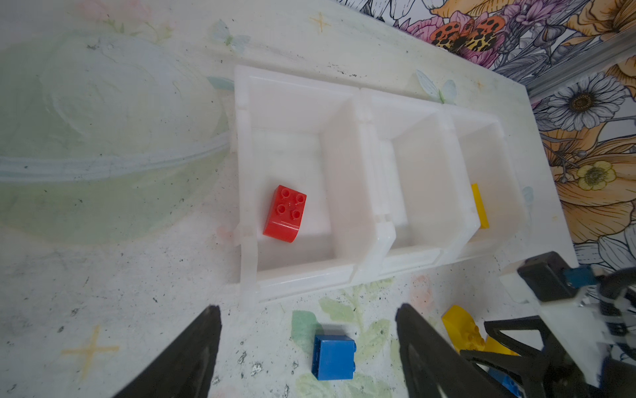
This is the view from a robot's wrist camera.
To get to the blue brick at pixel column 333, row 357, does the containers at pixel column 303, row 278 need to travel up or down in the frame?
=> Down.
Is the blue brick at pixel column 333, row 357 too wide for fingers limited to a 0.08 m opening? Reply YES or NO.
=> NO.
